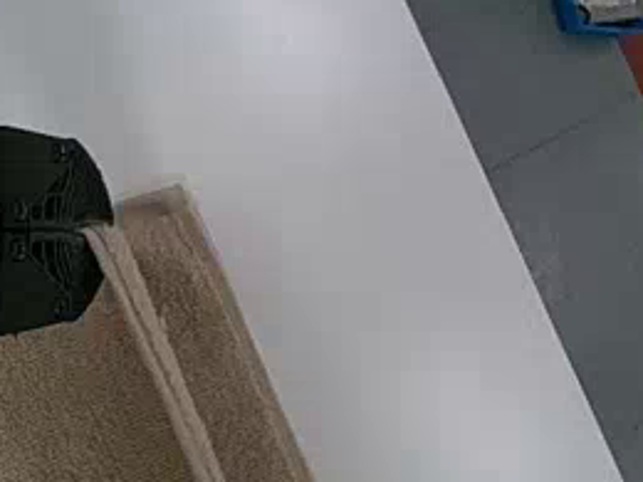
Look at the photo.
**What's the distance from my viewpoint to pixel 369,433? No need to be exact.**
29 cm

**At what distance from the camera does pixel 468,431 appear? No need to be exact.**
32 cm

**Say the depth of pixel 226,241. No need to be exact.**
27 cm

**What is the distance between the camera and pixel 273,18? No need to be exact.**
30 cm

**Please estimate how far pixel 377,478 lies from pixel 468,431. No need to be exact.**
7 cm

